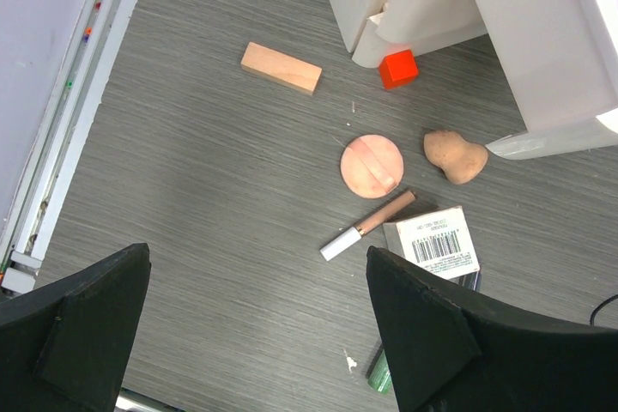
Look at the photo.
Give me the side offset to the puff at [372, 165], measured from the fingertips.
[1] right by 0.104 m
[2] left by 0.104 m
1
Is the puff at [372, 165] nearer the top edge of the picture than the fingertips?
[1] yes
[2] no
1
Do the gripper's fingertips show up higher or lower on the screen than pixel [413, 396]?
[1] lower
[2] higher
2
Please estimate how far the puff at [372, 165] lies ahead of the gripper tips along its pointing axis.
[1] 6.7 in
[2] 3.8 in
1
